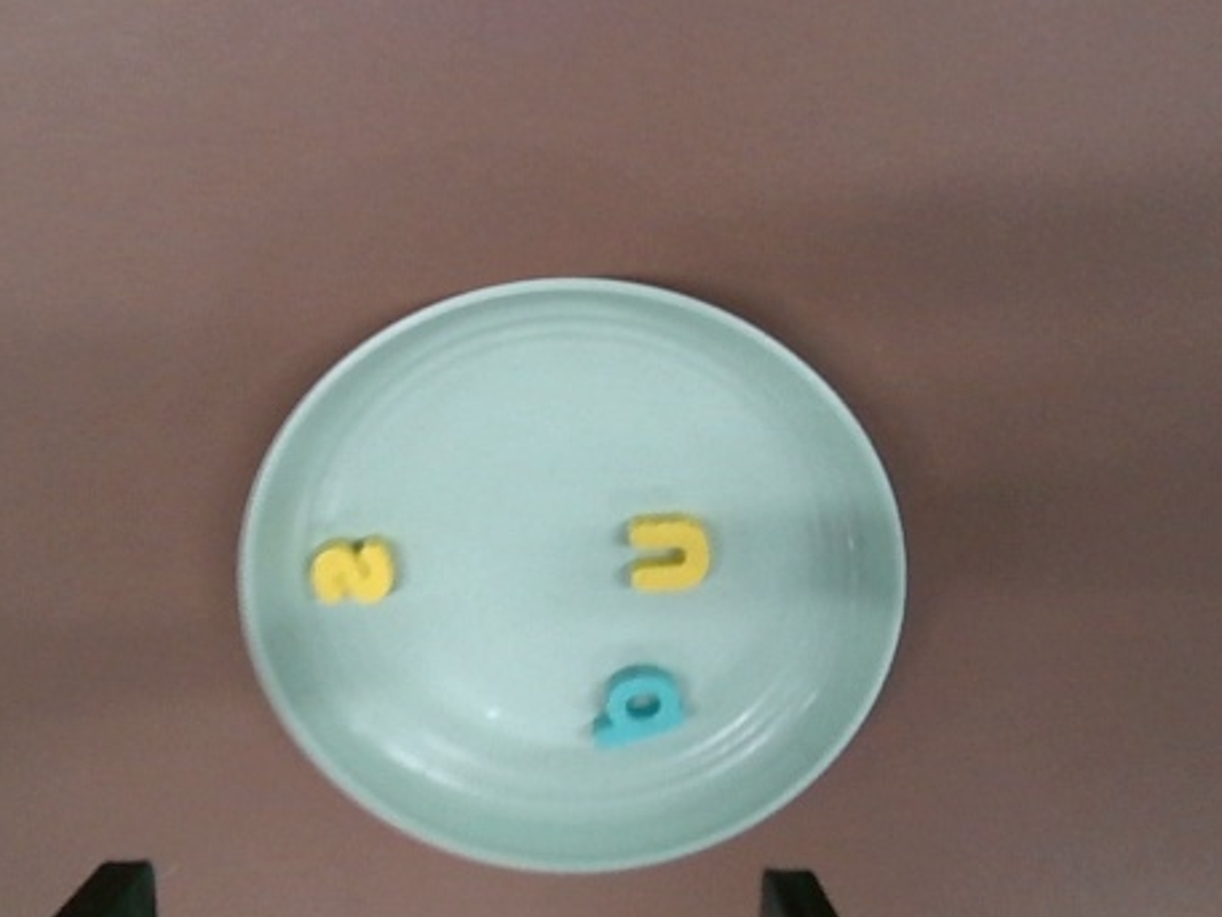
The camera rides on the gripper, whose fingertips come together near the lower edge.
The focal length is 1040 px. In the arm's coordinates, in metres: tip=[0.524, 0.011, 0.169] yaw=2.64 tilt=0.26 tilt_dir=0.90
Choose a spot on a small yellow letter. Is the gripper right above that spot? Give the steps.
Small yellow letter: at (348, 570)
Where the gripper would land: (518, 512)
Gap right in the image ≈ -0.053 m
Gap up in the image ≈ -0.018 m
Image right, in the arm's axes = (cos(yaw), sin(yaw)) = (cos(2.64), sin(2.64)) = (-0.877, 0.481)
Image up, in the arm's axes = (-sin(yaw), cos(yaw)) = (-0.481, -0.877)
Move = gap right × image right + gap up × image up = -0.053 × (-0.877, 0.481) + (-0.018) × (-0.481, -0.877) = (0.055, -0.010) m
New position = tip + move = (0.524, 0.011) + (0.055, -0.010) = (0.579, 0.001) m
Length of the move = √(0.055² + (-0.010)²) = 0.056 m
Lined up (within 0.02 m)? 0.056 ≥ 0.02, so no
